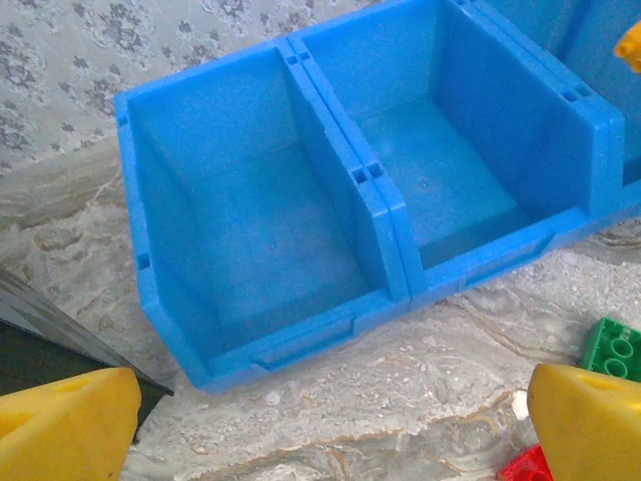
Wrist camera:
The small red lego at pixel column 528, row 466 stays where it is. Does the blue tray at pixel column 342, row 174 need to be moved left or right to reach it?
Right
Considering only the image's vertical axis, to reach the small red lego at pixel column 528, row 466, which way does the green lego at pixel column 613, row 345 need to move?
Down
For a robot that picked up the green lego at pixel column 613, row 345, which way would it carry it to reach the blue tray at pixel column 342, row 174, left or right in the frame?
Left
